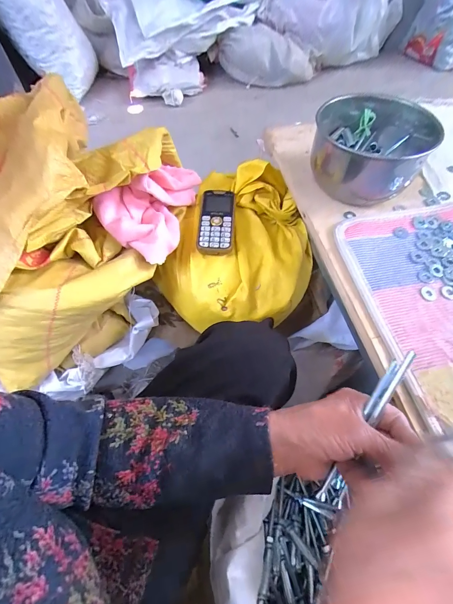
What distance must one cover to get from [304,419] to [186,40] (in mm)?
2241

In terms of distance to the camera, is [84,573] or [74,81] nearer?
[84,573]

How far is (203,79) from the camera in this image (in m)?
1.61

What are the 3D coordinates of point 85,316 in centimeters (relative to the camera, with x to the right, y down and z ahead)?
(-20.5, 2.1, 42.8)

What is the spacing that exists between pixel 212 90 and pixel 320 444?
1826 millimetres

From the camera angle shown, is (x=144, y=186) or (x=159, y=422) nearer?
(x=159, y=422)

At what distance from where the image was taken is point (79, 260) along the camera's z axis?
44.6 centimetres

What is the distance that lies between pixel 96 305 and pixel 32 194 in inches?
6.09

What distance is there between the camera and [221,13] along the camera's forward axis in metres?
1.77

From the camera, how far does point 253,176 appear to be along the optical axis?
52.2 cm

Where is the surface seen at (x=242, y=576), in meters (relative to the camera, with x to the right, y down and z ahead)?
(0.018, 0.306, 0.330)

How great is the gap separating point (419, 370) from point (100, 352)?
497 mm

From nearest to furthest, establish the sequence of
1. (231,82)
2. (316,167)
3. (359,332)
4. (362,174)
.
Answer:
(359,332)
(362,174)
(316,167)
(231,82)

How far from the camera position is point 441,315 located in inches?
13.64

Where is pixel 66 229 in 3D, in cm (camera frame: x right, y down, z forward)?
(-23.1, -10.5, 42.7)

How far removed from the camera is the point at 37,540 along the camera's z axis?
206 mm

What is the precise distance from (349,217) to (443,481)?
0.35m

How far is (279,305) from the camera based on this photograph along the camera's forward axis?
46.9 centimetres

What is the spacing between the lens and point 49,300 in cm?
39.3

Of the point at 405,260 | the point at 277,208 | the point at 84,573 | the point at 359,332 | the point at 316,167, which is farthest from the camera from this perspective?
the point at 277,208

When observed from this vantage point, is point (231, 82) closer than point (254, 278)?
No

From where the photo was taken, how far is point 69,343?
476mm

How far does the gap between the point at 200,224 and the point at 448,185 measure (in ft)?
1.35
